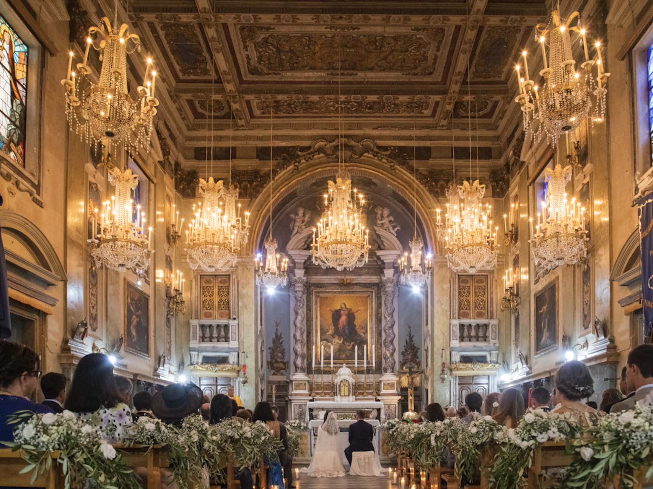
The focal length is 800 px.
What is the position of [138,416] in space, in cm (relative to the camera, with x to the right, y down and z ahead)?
(-160, 147, 684)

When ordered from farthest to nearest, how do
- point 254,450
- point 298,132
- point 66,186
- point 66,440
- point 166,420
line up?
1. point 298,132
2. point 66,186
3. point 254,450
4. point 166,420
5. point 66,440

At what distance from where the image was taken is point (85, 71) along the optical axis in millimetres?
9935

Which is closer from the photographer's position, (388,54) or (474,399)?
(474,399)

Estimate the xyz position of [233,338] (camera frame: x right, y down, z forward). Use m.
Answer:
(-2.37, 2.41, 20.37)

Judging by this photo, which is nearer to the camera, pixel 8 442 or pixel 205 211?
pixel 8 442

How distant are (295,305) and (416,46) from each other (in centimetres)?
1147

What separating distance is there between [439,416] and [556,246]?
315 cm

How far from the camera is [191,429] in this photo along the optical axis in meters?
6.38

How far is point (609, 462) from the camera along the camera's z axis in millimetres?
3926

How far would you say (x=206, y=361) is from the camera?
67.9ft

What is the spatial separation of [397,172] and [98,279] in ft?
31.3

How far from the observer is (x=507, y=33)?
1570cm

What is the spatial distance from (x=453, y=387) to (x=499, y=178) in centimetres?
549

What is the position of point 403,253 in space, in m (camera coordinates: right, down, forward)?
(2.34, 0.26, 24.14)

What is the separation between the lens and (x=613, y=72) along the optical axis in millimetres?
12138

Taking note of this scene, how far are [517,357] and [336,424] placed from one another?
4.67 metres

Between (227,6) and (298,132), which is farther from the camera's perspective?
(298,132)

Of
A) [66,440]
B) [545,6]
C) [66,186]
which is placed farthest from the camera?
[545,6]

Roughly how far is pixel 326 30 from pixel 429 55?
101 inches

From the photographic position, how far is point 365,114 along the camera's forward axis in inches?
805

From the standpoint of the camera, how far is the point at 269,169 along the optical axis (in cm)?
2086

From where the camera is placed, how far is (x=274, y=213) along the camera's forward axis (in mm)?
22106
